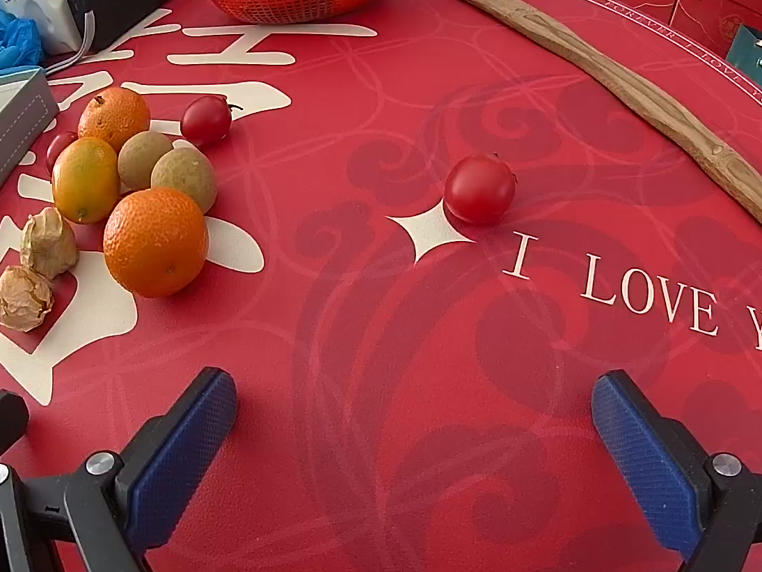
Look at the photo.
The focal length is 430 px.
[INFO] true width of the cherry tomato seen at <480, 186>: 2.2cm
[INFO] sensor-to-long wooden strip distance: 14.9cm
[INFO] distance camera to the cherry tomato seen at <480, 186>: 13.5cm
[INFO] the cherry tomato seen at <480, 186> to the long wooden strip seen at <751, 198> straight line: 13.2cm
